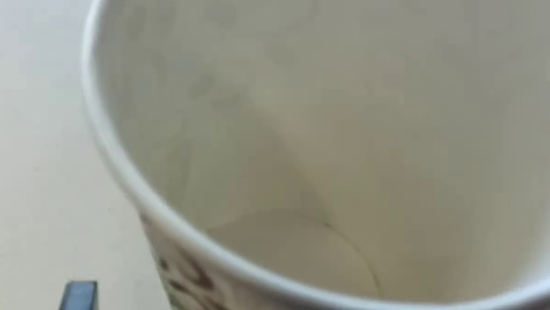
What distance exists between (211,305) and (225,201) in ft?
0.28

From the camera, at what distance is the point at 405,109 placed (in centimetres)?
17.0

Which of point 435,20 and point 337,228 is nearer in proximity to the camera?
point 435,20

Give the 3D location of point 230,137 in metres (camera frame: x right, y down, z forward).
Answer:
(-0.012, -0.004, 0.179)

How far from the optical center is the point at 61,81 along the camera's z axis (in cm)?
24.2

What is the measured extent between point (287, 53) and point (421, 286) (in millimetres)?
74

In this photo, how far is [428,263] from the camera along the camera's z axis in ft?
0.61

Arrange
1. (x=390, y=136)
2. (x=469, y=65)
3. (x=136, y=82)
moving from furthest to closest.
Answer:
(x=390, y=136), (x=469, y=65), (x=136, y=82)

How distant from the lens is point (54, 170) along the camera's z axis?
22.1 centimetres

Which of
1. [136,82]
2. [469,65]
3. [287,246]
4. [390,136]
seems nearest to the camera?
[136,82]

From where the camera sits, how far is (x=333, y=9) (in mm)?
155

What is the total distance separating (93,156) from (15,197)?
3.0 cm

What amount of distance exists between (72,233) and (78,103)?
52 mm

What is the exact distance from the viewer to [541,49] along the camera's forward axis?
0.14 metres

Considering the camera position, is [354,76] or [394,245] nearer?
[354,76]

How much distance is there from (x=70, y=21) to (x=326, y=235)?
0.422 ft

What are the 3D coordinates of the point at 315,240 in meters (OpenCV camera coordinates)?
(0.012, 0.027, 0.213)

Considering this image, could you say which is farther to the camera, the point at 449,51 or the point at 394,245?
the point at 394,245

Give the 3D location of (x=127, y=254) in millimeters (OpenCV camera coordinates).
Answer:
(-46, 31, 208)

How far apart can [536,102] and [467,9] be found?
0.073 ft

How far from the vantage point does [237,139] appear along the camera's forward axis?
18.2cm

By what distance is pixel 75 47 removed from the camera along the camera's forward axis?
0.25 m

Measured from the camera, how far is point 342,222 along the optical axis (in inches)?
8.27
